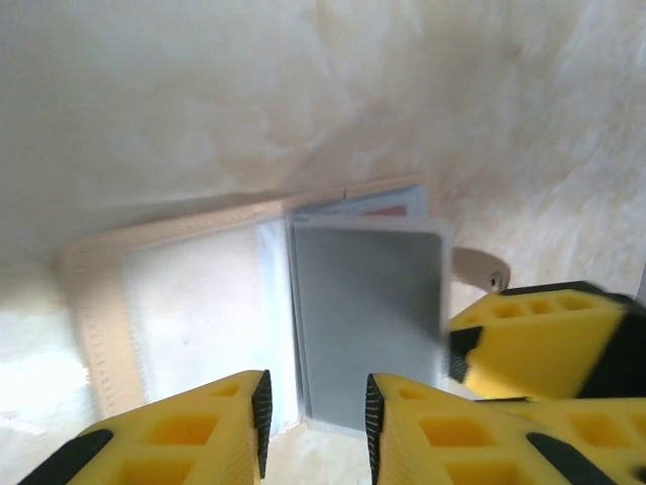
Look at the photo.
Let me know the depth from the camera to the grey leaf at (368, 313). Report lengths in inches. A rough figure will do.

6 inches

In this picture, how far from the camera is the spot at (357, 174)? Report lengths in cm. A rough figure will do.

17 centimeters

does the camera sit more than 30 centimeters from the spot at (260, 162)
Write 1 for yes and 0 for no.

0

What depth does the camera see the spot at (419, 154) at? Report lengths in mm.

188 millimeters

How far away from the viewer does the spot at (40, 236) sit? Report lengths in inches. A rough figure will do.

4 inches

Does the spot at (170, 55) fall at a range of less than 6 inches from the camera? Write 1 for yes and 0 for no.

1

